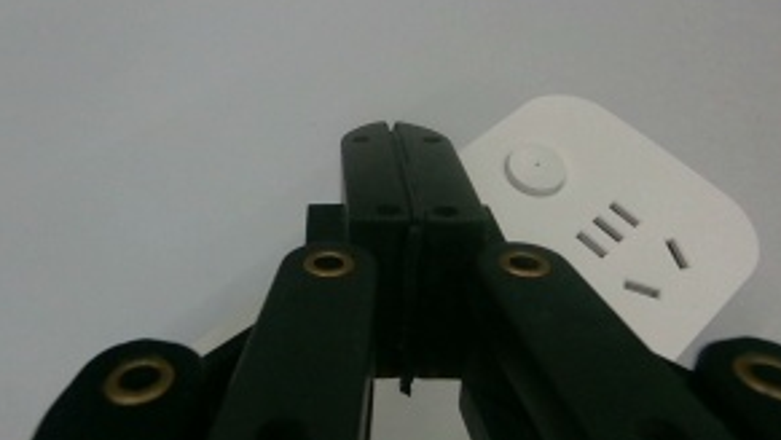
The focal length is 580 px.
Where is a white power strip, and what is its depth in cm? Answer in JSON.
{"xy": [591, 194], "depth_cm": 14.7}
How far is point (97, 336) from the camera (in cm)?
15.9
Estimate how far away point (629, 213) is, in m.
0.144
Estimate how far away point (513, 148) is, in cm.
15.5
